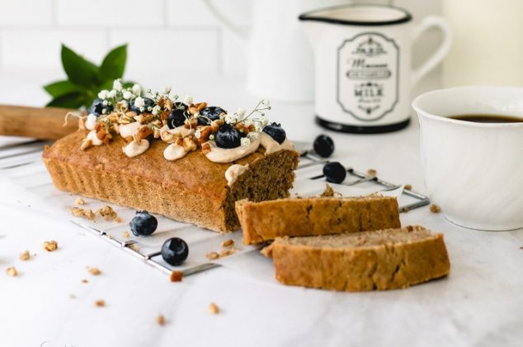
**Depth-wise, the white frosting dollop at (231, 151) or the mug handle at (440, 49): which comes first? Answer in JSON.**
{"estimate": "white frosting dollop"}

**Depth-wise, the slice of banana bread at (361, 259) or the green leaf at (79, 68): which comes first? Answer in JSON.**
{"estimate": "slice of banana bread"}

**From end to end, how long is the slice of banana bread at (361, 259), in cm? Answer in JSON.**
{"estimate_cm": 10.5}

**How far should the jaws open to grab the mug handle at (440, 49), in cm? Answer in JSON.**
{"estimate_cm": 3.1}

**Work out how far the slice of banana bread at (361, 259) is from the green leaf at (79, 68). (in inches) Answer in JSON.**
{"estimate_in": 15.1}

